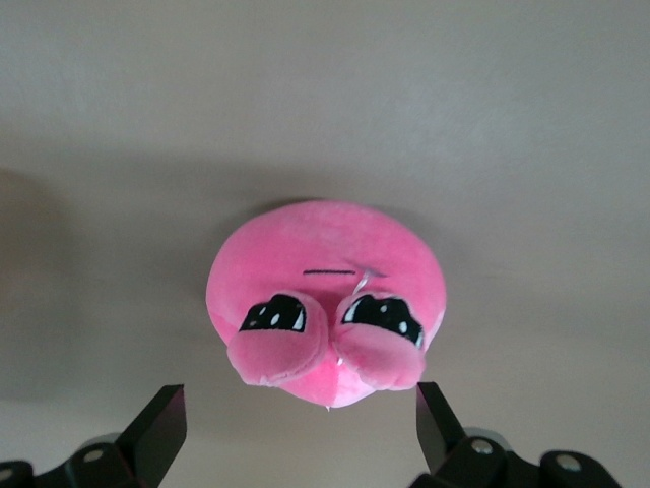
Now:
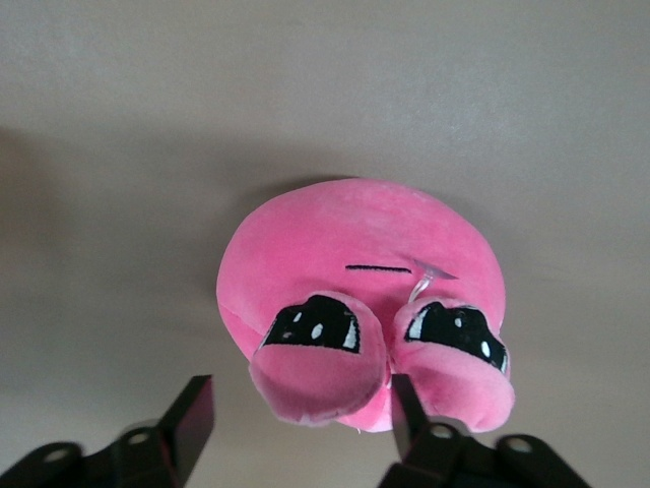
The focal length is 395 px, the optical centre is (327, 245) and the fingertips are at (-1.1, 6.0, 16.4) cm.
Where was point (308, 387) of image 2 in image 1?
[265, 358]
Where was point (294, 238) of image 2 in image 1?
[264, 251]
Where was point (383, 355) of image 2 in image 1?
[324, 334]
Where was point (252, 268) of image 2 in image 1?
[232, 278]
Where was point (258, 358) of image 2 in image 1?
[233, 342]
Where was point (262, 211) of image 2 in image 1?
[240, 232]
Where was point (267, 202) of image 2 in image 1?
[245, 224]
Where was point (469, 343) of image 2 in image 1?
[389, 322]
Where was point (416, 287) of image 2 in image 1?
[358, 284]
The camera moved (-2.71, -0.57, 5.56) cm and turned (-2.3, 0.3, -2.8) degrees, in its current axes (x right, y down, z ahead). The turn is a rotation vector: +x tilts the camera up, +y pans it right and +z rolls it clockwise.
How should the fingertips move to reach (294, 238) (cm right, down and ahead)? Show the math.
In image 1: (264, 251)
Lens distortion: small
With the camera's turn undone = (264, 251) rotated by (2.3, -0.3, 2.8) degrees = (262, 232)
Parallax in x = 262 - 294 = -32 px
Pixels from centre = 262 - 327 = -65 px
Depth = (focal length * move right - pixels from centre * move ahead) / parallax = (395 * (-2.71) - (-65) * 5.56) / (-32) = (-1070.45 - (-361.4)) / (-32) = -709.05 / (-32) = 22.2 cm
Right of the camera = (x - centre x) * depth / focal length = (294 - 327) * 22.2 / 395 = -1.9 cm
Down from the camera = (y - centre y) * depth / focal length = (238 - 245) * 22.2 / 395 = -0.4 cm
Offset = (right, down, depth) - fingertips = (-1.9, -0.4, 22.2) - (-1.1, 6.0, 16.4) = (-0.8, -6.4, 5.8) cm
Is that point where the fingertips would close? no
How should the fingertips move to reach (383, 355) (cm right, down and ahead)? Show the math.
In image 1: (324, 334)
Lens distortion: small
With the camera's turn undone = (324, 334) rotated by (2.3, -0.3, 2.8) degrees = (318, 317)
Parallax in x = 318 - 383 = -65 px
Pixels from centre = 318 - 327 = -9 px
Depth = (focal length * move right - pixels from centre * move ahead) / parallax = (395 * (-2.71) - (-9) * 5.56) / (-65) = (-1070.45 - (-50.04)) / (-65) = -1020.41 / (-65) = 15.7 cm
Right of the camera = (x - centre x) * depth / focal length = (383 - 327) * 15.7 / 395 = 2.2 cm
Down from the camera = (y - centre y) * depth / focal length = (355 - 245) * 15.7 / 395 = 4.4 cm
Offset = (right, down, depth) - fingertips = (2.2, 4.4, 15.7) - (-1.1, 6.0, 16.4) = (3.3, -1.6, -0.7) cm
Is that point where the fingertips would close? maybe
